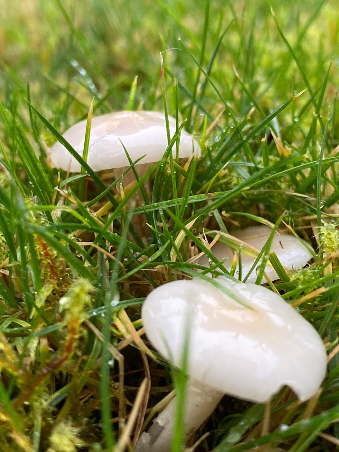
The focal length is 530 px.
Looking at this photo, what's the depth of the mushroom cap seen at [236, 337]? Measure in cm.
Maybe 10.9 centimetres.
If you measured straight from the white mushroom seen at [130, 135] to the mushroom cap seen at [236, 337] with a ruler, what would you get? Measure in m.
Straight line: 0.067 metres.
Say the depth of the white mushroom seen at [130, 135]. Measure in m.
Roughly 0.149 metres from the viewpoint.
